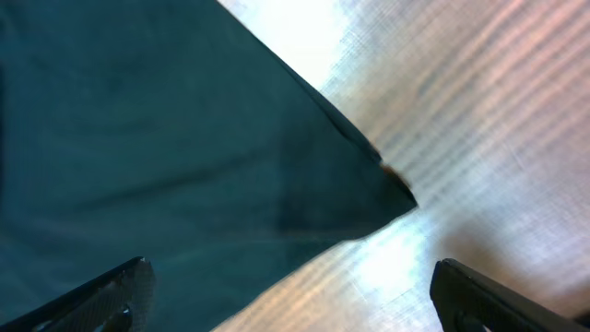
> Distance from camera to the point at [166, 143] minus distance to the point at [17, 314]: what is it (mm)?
-93mm.
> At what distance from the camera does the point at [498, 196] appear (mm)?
200mm.
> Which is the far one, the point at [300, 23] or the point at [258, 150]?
The point at [258, 150].
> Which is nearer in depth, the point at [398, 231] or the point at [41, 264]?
The point at [398, 231].
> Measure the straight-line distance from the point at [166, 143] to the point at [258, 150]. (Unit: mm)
74mm.
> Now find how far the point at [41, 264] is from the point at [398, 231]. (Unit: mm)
341mm.
